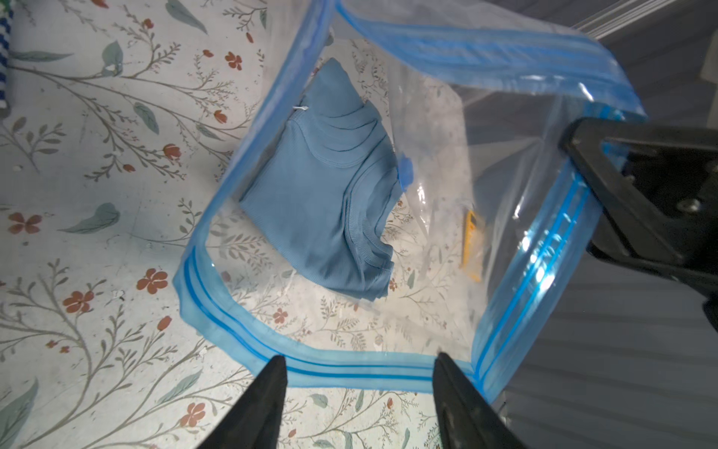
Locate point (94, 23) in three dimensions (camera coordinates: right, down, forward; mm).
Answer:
(-187, -133, 178)

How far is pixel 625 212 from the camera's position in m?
0.126

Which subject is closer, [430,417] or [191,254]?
[191,254]

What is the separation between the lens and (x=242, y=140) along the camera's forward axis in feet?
0.779

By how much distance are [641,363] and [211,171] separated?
0.756 meters

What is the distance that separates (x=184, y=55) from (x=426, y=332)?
0.445 metres

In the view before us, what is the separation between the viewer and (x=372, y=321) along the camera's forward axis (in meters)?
0.331

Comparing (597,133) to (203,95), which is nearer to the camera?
(597,133)

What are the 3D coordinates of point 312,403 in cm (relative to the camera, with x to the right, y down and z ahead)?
(-4.7, 17.0, 25.5)

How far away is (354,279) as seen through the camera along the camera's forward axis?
0.981 feet

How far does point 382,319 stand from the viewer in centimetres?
34.5

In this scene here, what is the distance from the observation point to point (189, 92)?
0.214 m

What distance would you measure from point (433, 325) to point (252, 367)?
312mm

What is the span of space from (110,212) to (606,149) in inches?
12.04

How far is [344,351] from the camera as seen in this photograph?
0.292 meters

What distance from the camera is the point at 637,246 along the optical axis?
0.421ft

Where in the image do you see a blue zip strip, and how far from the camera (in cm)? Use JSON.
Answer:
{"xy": [350, 367], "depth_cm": 29.3}

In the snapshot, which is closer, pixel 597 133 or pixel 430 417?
pixel 597 133
